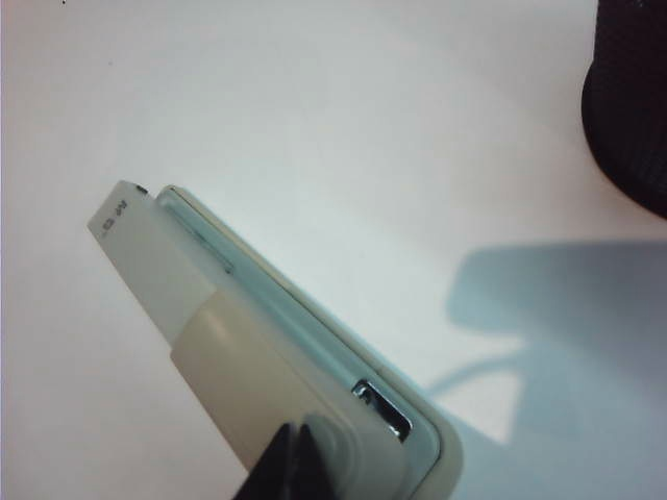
Which way is the stapler at 282,365 from the fingertips, left or right, and how far? Tell me briefly.
Maybe 0.5 cm left.
Question for the scene: gripper goes 4.3 cm ahead in its facing direction — is the stapler at 282,365 still beyond it?
no
